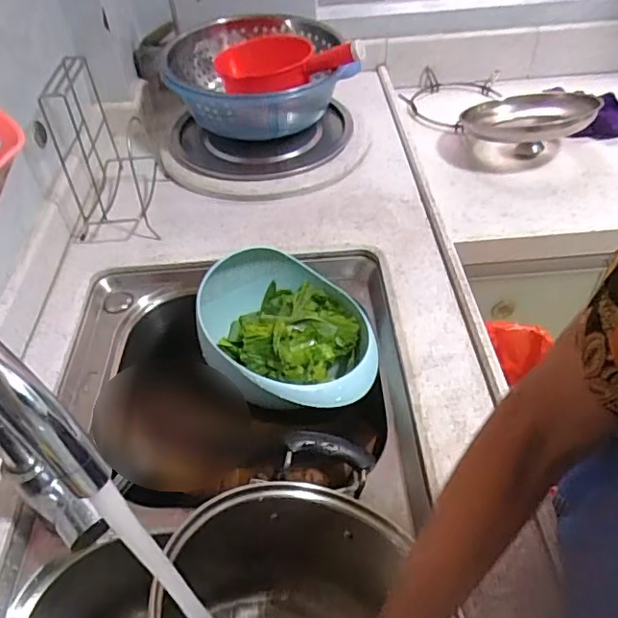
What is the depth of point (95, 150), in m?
0.721
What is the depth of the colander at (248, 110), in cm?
98.1
